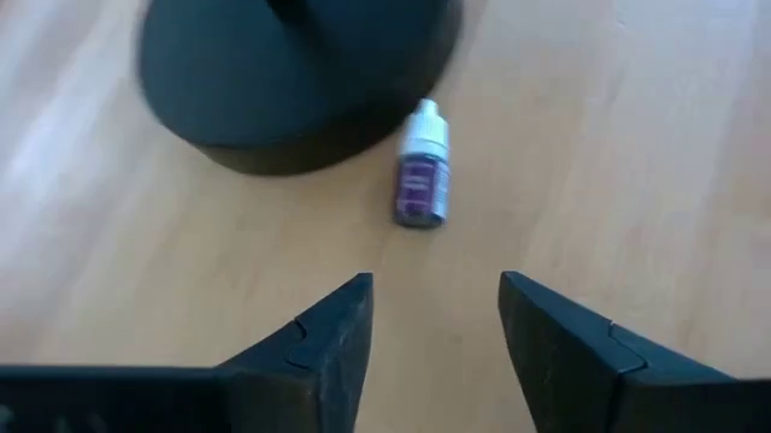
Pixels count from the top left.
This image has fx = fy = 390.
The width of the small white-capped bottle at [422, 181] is 0.017m.
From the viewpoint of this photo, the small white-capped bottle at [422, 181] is 0.130m away.
